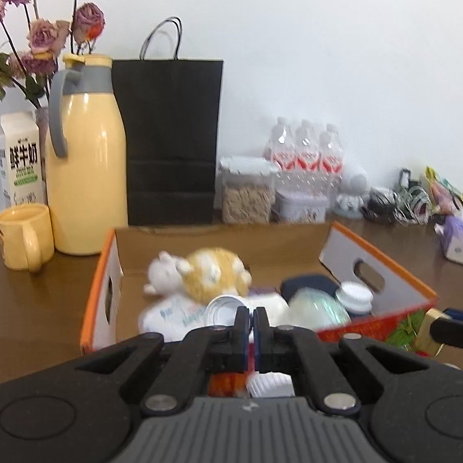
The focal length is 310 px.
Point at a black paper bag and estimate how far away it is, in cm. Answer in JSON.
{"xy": [168, 102], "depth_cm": 52.2}
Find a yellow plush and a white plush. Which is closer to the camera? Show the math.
Yellow plush: pixel (213, 272), depth ≈ 26.9 cm
White plush: pixel (166, 281), depth ≈ 32.7 cm
Compare the depths: 26.9 < 32.7
Closer to the camera: yellow plush
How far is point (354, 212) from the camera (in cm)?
77.6
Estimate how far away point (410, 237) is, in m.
0.662
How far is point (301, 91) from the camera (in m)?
0.675
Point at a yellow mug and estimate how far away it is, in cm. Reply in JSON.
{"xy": [25, 235], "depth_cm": 33.5}
